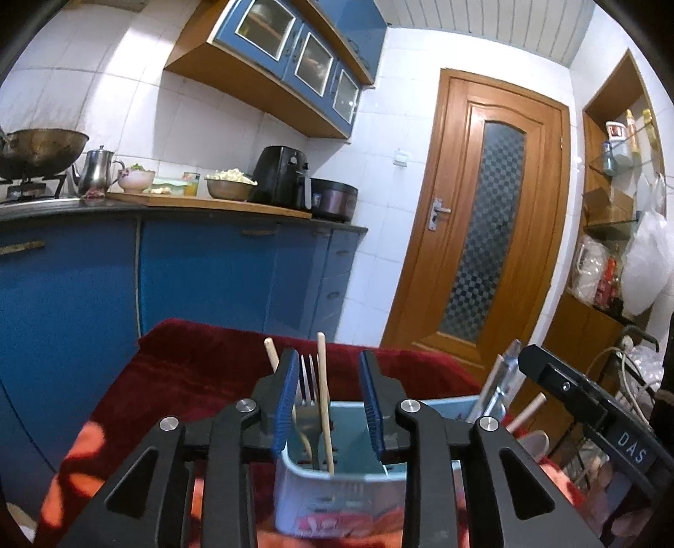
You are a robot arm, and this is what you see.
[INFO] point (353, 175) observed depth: 57in.
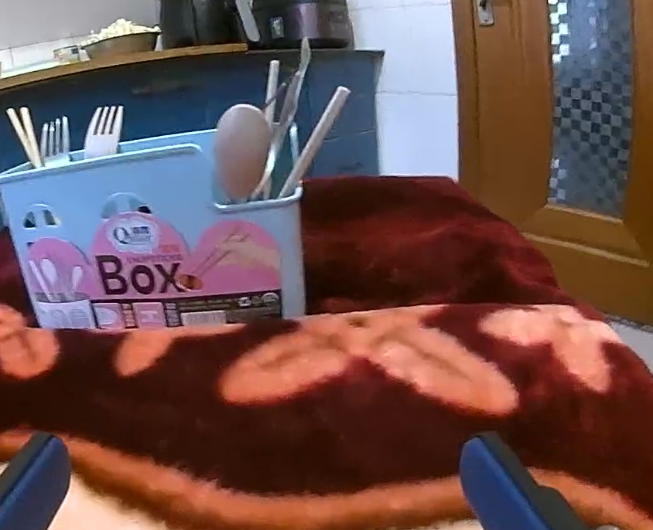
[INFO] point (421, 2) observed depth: 53in.
